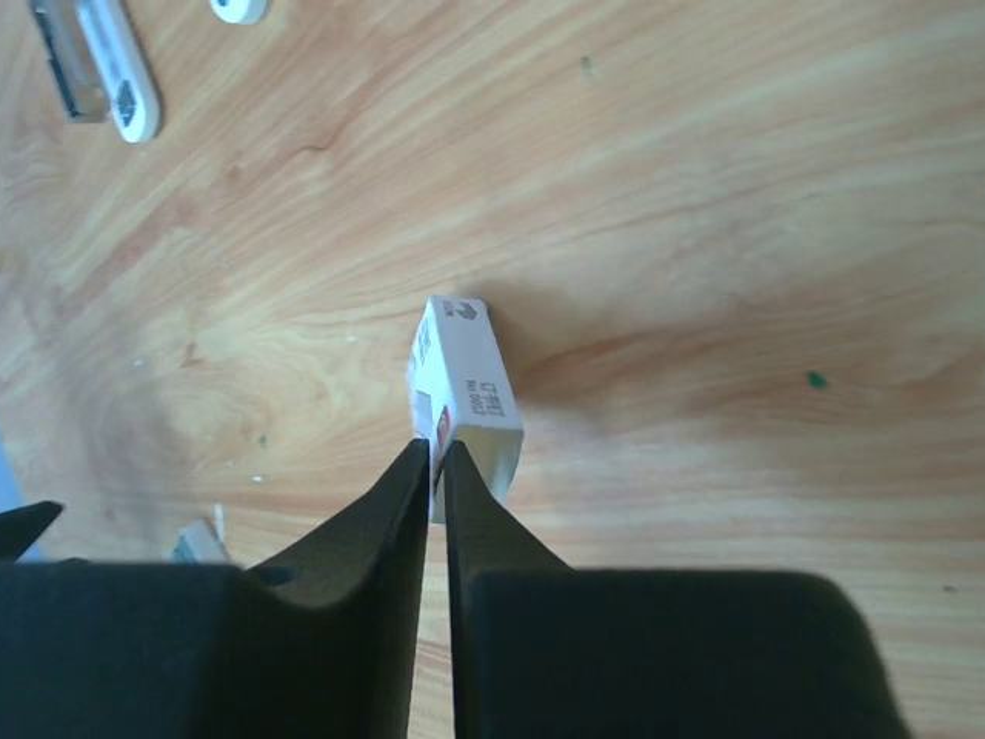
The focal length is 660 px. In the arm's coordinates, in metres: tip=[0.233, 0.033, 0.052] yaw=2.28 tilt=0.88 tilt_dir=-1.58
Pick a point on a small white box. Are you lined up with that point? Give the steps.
Small white box: pixel (462, 399)
Going straight down, the gripper lands at: (545, 401)
Offset right in the image ≈ 0.003 m
Offset up in the image ≈ 0.012 m
Image right, in the arm's axes = (cos(yaw), sin(yaw)) = (cos(2.28), sin(2.28)) = (-0.651, 0.759)
Image up, in the arm's axes = (-sin(yaw), cos(yaw)) = (-0.759, -0.651)
Move = offset right × image right + offset up × image up = 0.003 × (-0.651, 0.759) + 0.012 × (-0.759, -0.651) = (-0.011, -0.006) m
New position = tip + move = (0.233, 0.033) + (-0.011, -0.006) = (0.222, 0.027) m
Distance to move = √((-0.011)² + (-0.006)²) = 0.013 m
Lined up (within 0.02 m)? 0.013 < 0.02, so yes
